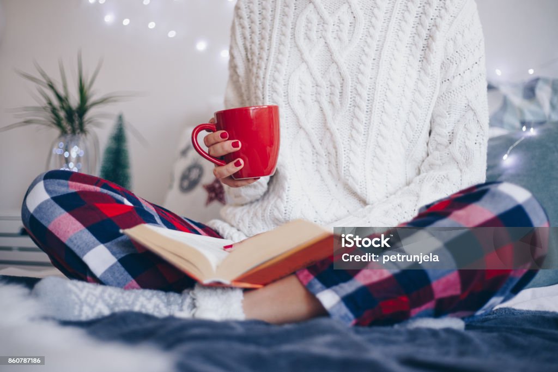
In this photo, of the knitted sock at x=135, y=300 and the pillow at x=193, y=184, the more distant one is the pillow.
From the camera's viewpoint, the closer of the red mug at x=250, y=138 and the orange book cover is the orange book cover.
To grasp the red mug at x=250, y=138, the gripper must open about 114 mm.
